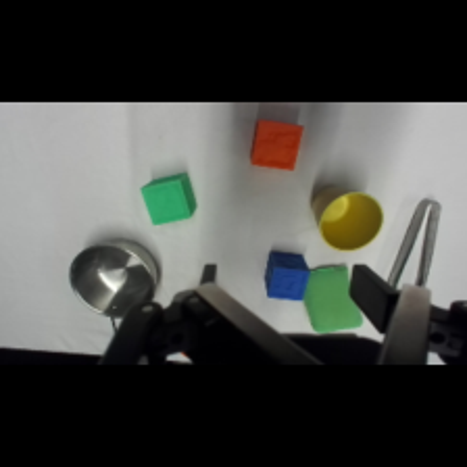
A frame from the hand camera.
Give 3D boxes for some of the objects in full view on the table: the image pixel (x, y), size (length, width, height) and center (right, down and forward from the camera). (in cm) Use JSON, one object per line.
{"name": "green cube", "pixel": [171, 199], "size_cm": [6.2, 5.9, 5.0], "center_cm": [-8.9, -5.4, 37.0]}
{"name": "yellow cup", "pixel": [347, 219], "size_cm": [7.8, 7.7, 7.5], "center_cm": [15.7, -3.0, 36.1]}
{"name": "blue cube", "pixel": [286, 278], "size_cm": [6.4, 6.3, 5.0], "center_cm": [8.4, 6.7, 41.3]}
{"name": "metal bowl", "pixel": [115, 276], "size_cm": [13.5, 12.3, 4.8], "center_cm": [-19.0, 7.0, 42.1]}

